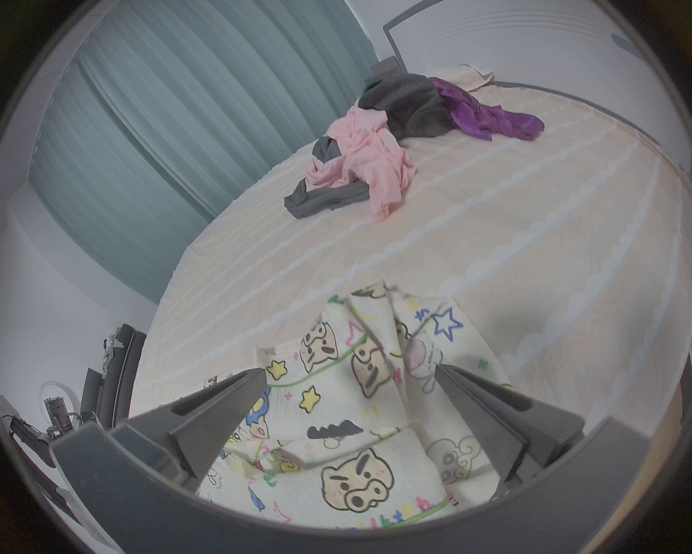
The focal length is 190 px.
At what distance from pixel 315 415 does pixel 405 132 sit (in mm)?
525

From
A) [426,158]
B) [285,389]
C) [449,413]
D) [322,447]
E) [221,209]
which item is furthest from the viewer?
[221,209]

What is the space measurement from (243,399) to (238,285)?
1.069 ft

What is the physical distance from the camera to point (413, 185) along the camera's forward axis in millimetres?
257

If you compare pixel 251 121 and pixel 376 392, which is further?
pixel 251 121

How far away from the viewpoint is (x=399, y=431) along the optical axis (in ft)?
0.342

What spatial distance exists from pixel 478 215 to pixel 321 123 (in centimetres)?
141.0

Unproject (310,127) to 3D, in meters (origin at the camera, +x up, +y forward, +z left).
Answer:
(1.061, 1.090, 0.247)

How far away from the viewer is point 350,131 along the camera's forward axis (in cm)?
26.8

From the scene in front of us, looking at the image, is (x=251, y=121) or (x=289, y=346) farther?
(x=251, y=121)

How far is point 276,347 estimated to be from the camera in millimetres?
203

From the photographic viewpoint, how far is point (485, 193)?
185 mm

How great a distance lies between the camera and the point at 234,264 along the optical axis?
16.38 inches

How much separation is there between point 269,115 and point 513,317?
5.076ft

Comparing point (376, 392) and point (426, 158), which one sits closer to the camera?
point (376, 392)

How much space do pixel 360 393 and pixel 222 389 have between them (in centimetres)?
9.1

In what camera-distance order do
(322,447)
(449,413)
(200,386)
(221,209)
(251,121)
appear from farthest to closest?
(221,209) > (251,121) > (200,386) > (322,447) > (449,413)

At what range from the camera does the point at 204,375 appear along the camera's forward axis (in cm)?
24.4

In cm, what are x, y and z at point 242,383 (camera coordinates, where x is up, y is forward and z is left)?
(-4.6, 6.8, 4.5)

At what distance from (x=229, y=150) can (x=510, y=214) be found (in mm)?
1569

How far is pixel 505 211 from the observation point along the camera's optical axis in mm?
160

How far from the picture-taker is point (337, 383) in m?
0.132

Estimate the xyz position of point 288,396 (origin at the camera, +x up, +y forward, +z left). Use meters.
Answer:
(-0.111, 0.152, 0.054)
